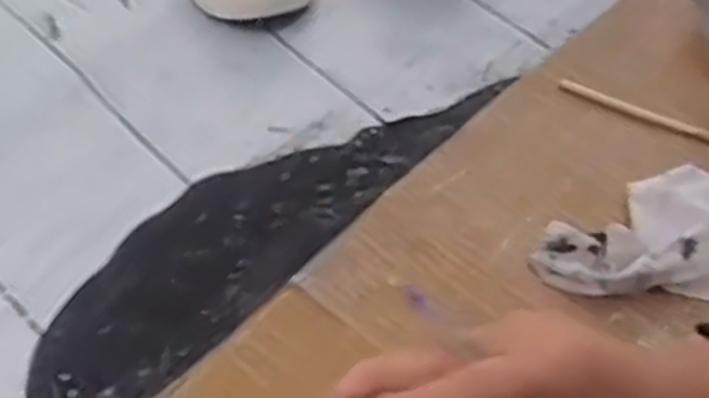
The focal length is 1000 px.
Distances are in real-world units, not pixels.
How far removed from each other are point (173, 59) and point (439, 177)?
22.0 centimetres

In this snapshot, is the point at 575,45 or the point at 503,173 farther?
the point at 575,45

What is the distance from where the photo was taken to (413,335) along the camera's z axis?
0.522 m

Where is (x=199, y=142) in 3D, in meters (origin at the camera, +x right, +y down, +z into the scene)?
(-0.099, -0.036, 0.648)

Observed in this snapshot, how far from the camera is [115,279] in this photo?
1.920 ft

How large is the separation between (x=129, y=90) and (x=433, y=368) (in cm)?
39.5

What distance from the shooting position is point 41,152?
64.7 cm

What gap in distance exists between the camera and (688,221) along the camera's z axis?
55.2 cm

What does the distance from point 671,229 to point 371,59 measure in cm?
25.7

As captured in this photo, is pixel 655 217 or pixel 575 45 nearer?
pixel 655 217

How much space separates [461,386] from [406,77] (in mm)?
390

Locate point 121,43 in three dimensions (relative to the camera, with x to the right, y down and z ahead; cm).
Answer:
(-16.1, -10.7, 70.7)

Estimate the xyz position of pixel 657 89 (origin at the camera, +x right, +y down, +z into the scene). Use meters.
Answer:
(0.195, -0.071, 0.634)

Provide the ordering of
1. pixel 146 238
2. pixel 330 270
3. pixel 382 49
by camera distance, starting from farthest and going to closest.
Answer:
pixel 382 49 > pixel 146 238 > pixel 330 270

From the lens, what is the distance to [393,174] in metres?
0.638

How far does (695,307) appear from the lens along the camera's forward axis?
1.764 ft

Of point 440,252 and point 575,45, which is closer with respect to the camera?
point 440,252

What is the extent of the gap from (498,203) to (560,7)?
22.8cm

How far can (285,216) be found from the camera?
0.613 meters

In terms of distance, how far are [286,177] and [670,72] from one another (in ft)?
0.846

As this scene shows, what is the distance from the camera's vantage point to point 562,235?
21.74 inches

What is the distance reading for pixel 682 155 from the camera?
23.94 inches

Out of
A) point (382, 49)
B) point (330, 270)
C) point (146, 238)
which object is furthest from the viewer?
point (382, 49)
